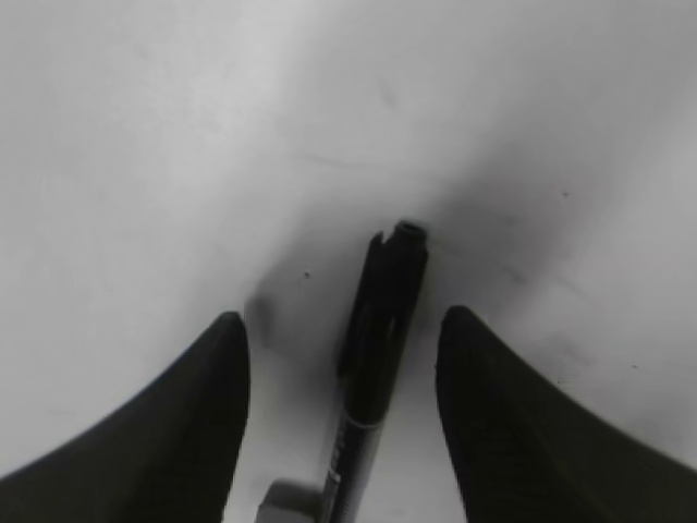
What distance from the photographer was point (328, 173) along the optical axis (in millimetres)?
108

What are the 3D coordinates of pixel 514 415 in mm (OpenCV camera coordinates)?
(24, 25, 78)

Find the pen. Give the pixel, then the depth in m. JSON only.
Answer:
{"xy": [375, 371], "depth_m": 0.116}

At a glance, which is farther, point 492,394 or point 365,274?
point 365,274

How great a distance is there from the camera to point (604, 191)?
106 mm

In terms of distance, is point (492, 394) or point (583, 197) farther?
point (583, 197)

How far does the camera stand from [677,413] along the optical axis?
12.1cm

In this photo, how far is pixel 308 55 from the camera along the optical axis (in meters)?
0.101

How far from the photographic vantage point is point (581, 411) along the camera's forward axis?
0.263ft

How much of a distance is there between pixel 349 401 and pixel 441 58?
7.5cm

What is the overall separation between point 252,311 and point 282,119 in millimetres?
43

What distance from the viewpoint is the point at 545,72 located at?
0.328 feet

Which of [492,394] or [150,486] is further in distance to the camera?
[492,394]

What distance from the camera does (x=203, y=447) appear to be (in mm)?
87

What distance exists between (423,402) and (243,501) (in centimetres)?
5.3

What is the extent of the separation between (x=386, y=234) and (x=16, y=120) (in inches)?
3.06

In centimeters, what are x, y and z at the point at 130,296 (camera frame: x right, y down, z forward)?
(-4.9, 1.2, 11.9)

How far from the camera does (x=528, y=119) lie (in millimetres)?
103
